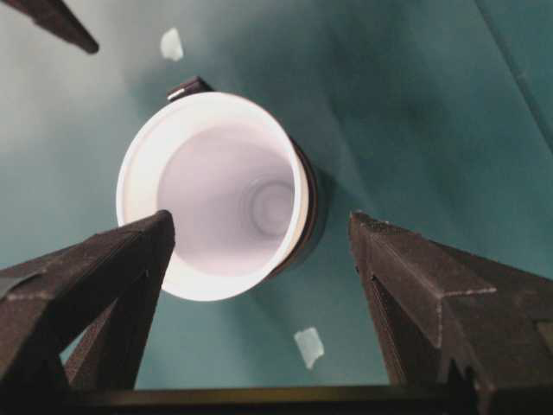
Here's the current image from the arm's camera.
In camera coordinates, the cup at [216, 194] has a depth of 10.5 in.
Pixel [550, 126] sits 10.8 in from the camera.
In this image, the depth of pixel [24, 219] is roughly 12.8 in.
The range offset of pixel [404, 147] beyond pixel [101, 355] is 6.6 in.
Between pixel [296, 328] and pixel [155, 284], the greater distance from the camera belongs to pixel [296, 328].
From the look of it, pixel [529, 29] is 10.9 in from the camera.
The estimated distance from the cup at [216, 194] to pixel [529, 29] is 6.9 in.
